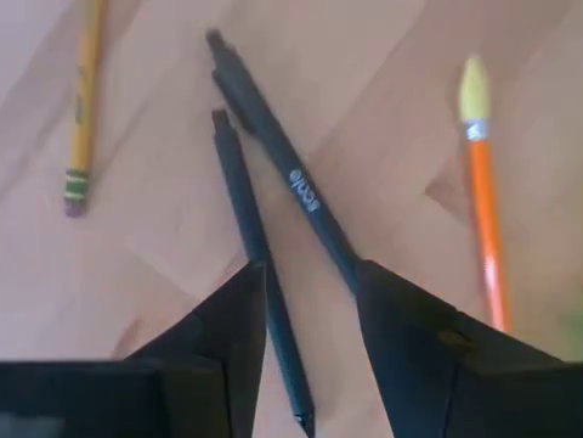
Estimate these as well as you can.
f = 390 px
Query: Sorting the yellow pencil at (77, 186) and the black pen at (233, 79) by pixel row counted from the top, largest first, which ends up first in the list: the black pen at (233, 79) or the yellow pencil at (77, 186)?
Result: the yellow pencil
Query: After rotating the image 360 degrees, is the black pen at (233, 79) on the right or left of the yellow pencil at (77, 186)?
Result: right
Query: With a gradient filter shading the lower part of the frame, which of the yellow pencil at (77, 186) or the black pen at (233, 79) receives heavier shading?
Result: the yellow pencil
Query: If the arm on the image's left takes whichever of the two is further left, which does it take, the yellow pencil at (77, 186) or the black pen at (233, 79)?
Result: the yellow pencil
